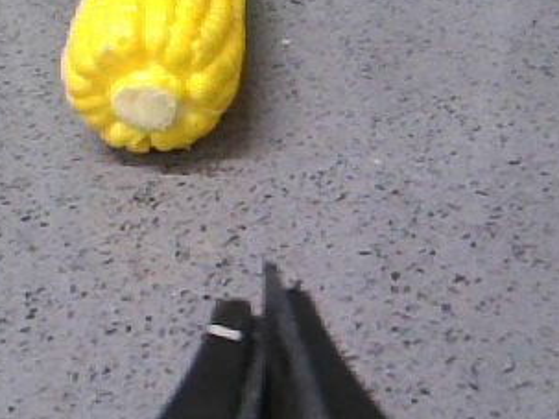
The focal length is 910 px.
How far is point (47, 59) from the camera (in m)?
0.32
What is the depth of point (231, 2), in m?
0.27
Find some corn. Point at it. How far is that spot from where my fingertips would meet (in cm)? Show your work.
Where the fingertips would meet: at (273, 366), depth ~ 11.7 cm
Corn: at (159, 15), depth ~ 24.3 cm
Ahead = object depth - fingertip depth = 24.3 - 11.7 = 12.6 cm
Right of the fingertips ~ -2.7 cm
Down from the fingertips ~ -5.9 cm
Straight-line distance = sqrt(ahead**2 + right**2 + down**2) = sqrt(12.6**2 + (-2.7)**2 + (-5.9)**2) = 14.2 cm
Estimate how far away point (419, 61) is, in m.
0.31
